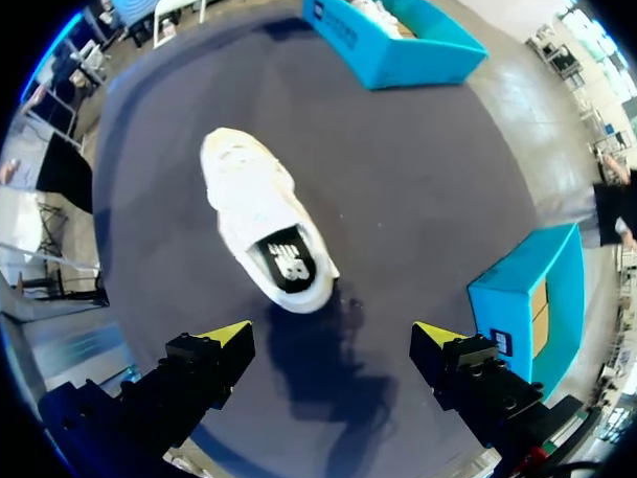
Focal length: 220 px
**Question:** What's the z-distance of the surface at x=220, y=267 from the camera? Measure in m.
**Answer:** 0.305 m.

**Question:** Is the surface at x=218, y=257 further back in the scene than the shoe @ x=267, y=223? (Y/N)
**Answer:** Y.

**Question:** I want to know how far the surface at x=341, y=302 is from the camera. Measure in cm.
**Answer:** 31.1 cm.

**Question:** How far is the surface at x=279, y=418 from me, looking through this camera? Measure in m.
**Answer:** 0.284 m.

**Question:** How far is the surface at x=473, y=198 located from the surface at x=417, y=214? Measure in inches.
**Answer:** 5.6 in.

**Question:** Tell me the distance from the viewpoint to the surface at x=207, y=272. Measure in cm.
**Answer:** 30.3 cm.

